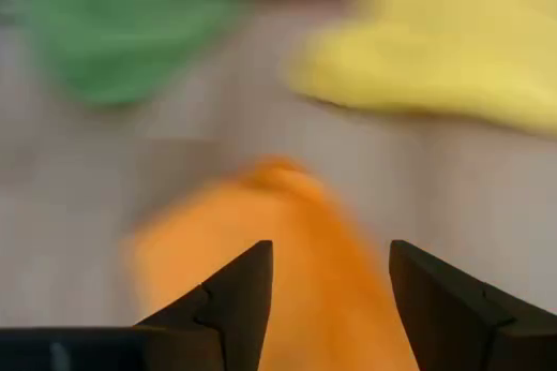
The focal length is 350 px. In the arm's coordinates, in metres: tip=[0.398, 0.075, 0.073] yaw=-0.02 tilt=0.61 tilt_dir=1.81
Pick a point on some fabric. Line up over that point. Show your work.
Fabric: at (531, 63)
Going straight down, the gripper lands at: (349, 261)
Error right in the image ≈ 0.094 m
Error up in the image ≈ 0.094 m
Image right, in the arm's axes = (cos(yaw), sin(yaw)) = (cos(-0.02), sin(-0.02)) = (1.000, -0.020)
Image up, in the arm's axes = (-sin(yaw), cos(yaw)) = (0.020, 1.000)
Move = error right × image right + error up × image up = 0.094 × (1.000, -0.020) + 0.094 × (0.020, 1.000) = (0.096, 0.092) m
New position = tip + move = (0.398, 0.075) + (0.096, 0.092) = (0.494, 0.167) m
Distance to move = √(0.096² + 0.092²) = 0.133 m
Lined up already (within 0.02 m)? 0.133 ≥ 0.02, so no
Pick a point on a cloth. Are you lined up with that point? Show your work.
Cloth: at (111, 43)
Going straight down, the gripper lands at: (349, 261)
Error right in the image ≈ -0.147 m
Error up in the image ≈ 0.137 m
Image right, in the arm's axes = (cos(yaw), sin(yaw)) = (cos(-0.02), sin(-0.02)) = (1.000, -0.020)
Image up, in the arm's axes = (-sin(yaw), cos(yaw)) = (0.020, 1.000)
Move = error right × image right + error up × image up = -0.147 × (1.000, -0.020) + 0.137 × (0.020, 1.000) = (-0.144, 0.140) m
New position = tip + move = (0.398, 0.075) + (-0.144, 0.140) = (0.254, 0.215) m
Distance to move = √((-0.144)² + 0.140²) = 0.201 m
Lined up (within 0.02 m)? 0.201 ≥ 0.02, so no
